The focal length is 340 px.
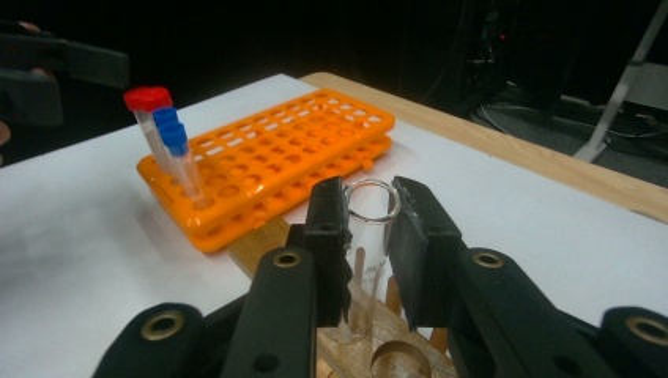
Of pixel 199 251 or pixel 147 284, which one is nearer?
pixel 147 284

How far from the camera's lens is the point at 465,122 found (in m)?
0.498

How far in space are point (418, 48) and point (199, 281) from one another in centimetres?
146.1

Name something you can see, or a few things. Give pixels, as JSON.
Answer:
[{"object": "clear glass test tube", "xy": [371, 207]}]

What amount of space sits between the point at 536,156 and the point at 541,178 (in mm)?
80

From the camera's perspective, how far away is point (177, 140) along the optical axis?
0.222m

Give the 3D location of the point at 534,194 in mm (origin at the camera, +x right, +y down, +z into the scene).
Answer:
(199, 6, 338)

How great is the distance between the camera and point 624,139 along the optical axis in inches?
61.37

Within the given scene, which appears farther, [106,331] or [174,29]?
[174,29]

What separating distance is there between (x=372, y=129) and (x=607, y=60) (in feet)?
6.518

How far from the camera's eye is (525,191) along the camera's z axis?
342mm

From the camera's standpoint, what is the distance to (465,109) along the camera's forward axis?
1723 millimetres

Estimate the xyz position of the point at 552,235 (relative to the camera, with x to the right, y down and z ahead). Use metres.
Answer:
(0.189, 0.041, 0.295)

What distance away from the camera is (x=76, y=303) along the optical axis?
257 mm

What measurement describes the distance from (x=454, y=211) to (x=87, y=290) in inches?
12.48

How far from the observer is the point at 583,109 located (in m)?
1.821

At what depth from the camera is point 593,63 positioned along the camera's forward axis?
1.748 m

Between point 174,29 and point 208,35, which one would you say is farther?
point 208,35
